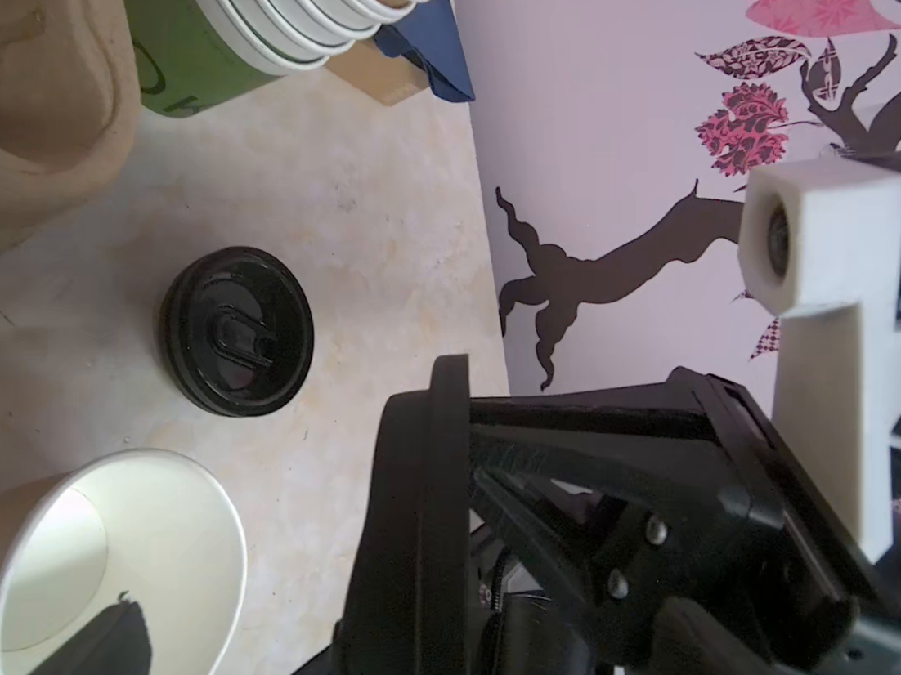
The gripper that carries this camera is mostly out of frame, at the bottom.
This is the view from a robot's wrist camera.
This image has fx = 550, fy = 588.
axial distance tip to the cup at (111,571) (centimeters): 12.0
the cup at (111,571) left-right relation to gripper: left
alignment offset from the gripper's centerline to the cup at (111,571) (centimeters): 13.2 left, then 12.4 down
